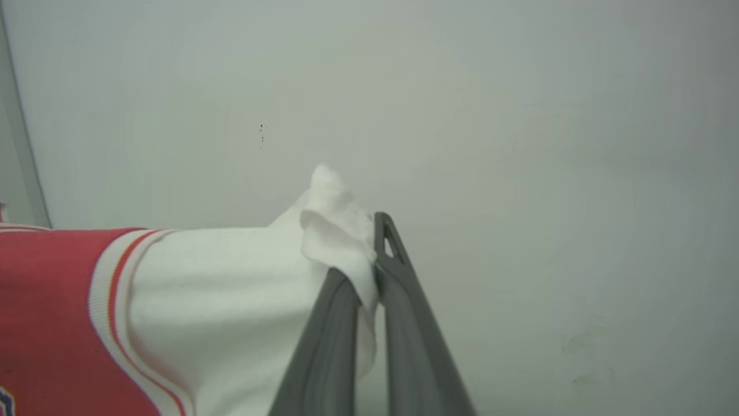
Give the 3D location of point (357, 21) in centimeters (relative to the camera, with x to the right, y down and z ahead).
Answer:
(-2.2, -34.1, 51.6)

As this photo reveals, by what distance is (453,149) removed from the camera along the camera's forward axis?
20.89 inches

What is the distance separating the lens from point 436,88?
515 millimetres

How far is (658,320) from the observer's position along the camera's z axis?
1.727ft

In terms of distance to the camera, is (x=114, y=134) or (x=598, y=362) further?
(x=114, y=134)

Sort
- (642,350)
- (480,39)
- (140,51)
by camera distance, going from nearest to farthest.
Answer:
(480,39)
(642,350)
(140,51)

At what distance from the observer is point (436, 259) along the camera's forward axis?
575mm

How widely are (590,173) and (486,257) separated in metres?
0.239

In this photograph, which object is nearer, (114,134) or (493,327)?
(493,327)

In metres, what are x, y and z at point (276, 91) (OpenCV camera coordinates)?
(-0.187, -0.231, 0.568)

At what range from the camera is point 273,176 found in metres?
0.603

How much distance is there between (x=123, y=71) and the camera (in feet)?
2.028

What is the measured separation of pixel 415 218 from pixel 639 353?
53.5 cm

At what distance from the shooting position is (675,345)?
1.737 feet

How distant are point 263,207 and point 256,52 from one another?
317 millimetres

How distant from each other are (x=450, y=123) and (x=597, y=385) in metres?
0.627

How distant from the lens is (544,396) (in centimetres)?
59.1

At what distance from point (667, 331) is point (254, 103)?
953 mm

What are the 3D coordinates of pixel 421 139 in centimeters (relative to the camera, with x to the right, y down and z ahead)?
(9.9, -12.6, 53.7)

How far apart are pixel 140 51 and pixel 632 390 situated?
1.293 m

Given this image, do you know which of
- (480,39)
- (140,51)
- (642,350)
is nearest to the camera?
(480,39)

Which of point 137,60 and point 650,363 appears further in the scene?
point 137,60

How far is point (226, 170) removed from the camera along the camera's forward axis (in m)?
0.620
